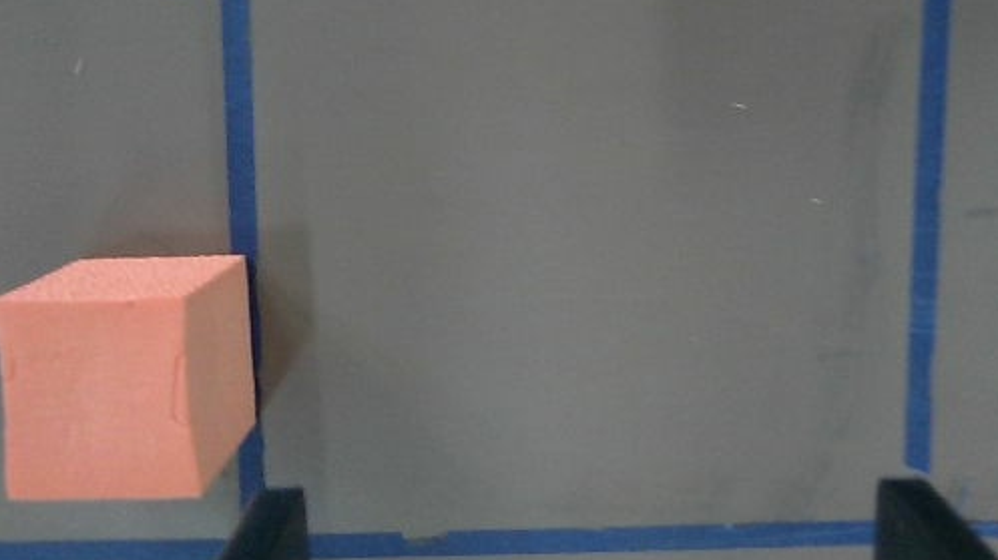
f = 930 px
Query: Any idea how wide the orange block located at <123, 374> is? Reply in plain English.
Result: Measured across, the orange block located at <123, 374> comes to 8.0 cm.
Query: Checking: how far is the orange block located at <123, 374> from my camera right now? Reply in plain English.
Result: The range from the camera to the orange block located at <123, 374> is 27.4 cm.
